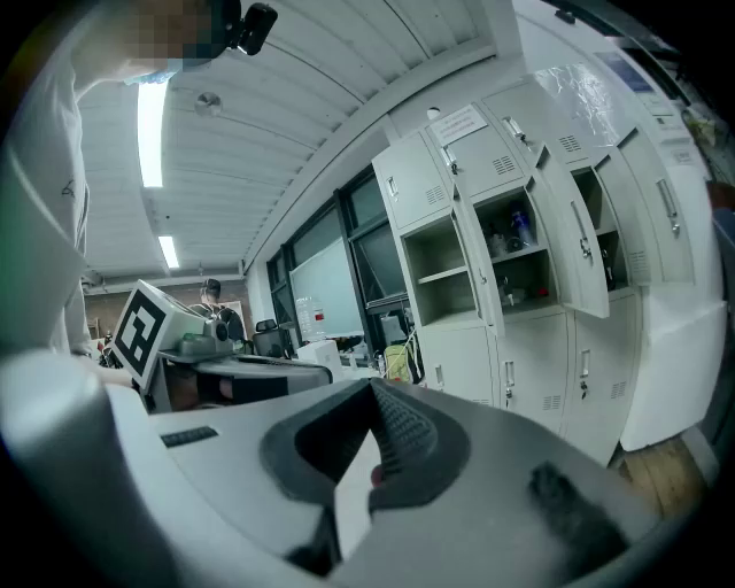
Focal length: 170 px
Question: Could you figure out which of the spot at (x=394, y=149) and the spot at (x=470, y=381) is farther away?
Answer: That would be the spot at (x=394, y=149).

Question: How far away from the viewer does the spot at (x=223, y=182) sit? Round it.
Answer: Estimated at 154 cm.

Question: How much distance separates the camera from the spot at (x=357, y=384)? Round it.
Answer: Close to 10 cm.

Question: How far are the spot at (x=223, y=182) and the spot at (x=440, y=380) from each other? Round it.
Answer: Estimated: 287 cm.

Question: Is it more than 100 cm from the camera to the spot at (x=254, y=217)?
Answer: yes

